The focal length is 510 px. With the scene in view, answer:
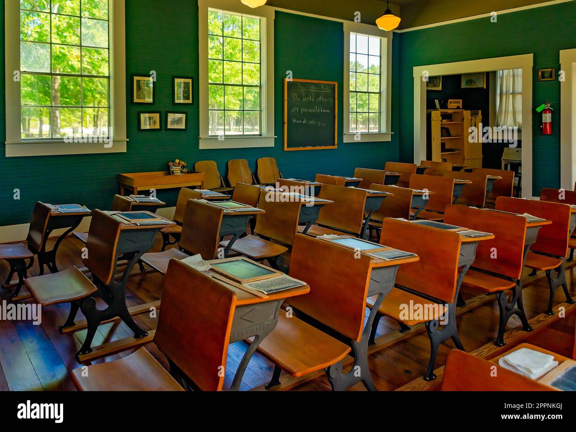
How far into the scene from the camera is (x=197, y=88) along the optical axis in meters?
7.43

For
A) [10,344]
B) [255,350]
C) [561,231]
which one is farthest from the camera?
[561,231]

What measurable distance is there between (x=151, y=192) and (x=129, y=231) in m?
3.78

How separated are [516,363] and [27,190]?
6099mm

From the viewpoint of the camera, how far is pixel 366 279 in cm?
217

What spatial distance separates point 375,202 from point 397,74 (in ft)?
20.7

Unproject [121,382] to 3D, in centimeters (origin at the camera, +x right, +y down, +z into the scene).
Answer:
(-62, 62, 189)

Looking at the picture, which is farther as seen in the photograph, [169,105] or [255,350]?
[169,105]

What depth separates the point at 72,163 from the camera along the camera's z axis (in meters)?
6.46

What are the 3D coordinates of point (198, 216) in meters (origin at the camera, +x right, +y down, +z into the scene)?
(-0.64, 0.00, 3.64)

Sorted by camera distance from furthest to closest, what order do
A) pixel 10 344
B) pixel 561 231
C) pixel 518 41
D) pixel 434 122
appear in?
1. pixel 434 122
2. pixel 518 41
3. pixel 561 231
4. pixel 10 344

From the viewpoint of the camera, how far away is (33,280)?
3254mm

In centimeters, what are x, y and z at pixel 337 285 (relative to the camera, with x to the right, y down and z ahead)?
(23, 32, 234)

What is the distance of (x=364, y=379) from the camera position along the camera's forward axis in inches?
94.6

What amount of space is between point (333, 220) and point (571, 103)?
5.32 metres

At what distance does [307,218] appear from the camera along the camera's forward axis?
418 cm

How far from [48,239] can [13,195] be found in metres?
0.66

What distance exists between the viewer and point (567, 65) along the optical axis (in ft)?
25.9

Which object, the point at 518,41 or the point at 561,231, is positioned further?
the point at 518,41

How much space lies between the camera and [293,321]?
99.3 inches

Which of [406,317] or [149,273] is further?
[149,273]

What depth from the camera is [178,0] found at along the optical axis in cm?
712

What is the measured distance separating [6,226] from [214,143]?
9.89 ft
